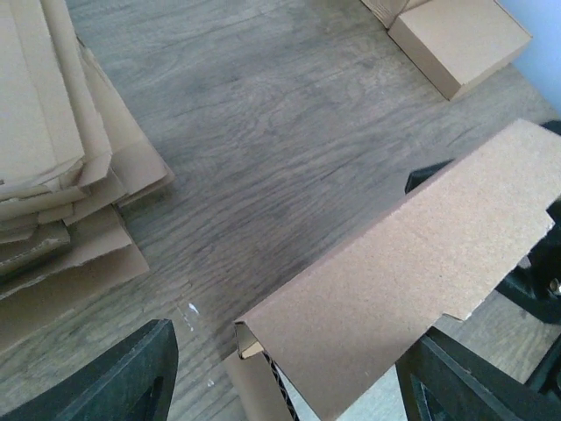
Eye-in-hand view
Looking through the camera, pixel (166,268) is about 12.2 inches away.
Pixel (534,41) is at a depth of 21.9 inches.
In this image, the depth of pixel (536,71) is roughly 22.5 inches.
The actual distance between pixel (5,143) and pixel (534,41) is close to 29.0 inches.
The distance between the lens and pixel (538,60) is 22.2 inches.
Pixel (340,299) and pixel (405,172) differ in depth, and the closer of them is pixel (340,299).
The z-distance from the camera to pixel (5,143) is 11.6 inches.
